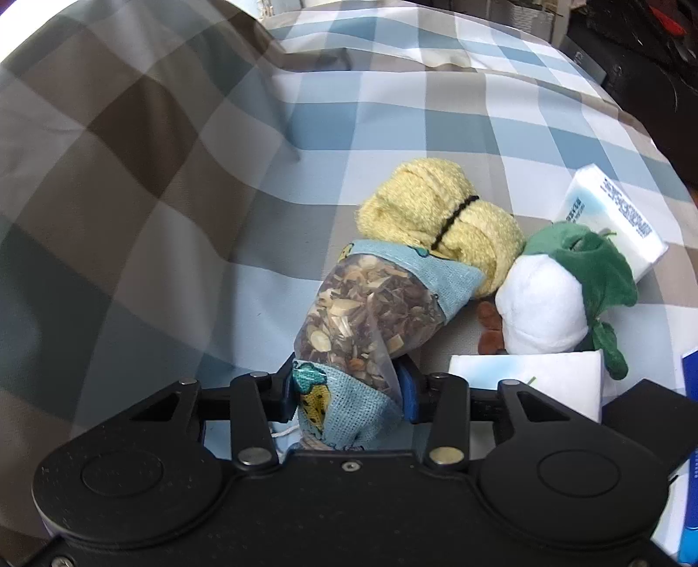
which nearer the blue cloth sachet seen at (371, 305) or the rolled yellow towel seen at (441, 217) - The blue cloth sachet.
the white-and-green plush toy seen at (545, 305) depth (from camera) - 11.2 cm.
dist the rolled yellow towel seen at (441, 217) to the blue cloth sachet seen at (371, 305) - 6.2 cm.
distance camera to the checked bedcover seen at (392, 122) - 25.6 cm.
camera depth of the spot at (513, 343) - 12.1 cm.
Distance (the spot at (292, 230), the white-and-green plush toy seen at (545, 305)) - 16.0 cm.
the spot at (292, 230) z-depth - 21.2 cm.
